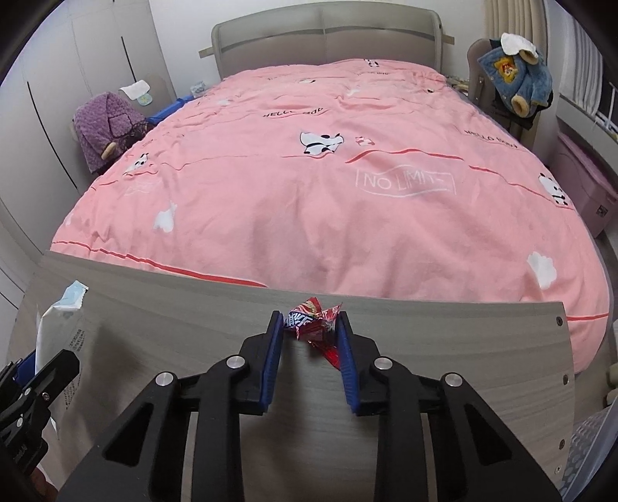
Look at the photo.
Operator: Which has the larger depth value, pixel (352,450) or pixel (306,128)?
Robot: Pixel (306,128)
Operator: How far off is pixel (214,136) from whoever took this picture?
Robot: Around 501 mm
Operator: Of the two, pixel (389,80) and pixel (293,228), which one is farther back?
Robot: Pixel (389,80)
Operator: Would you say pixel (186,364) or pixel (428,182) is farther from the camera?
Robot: Pixel (428,182)
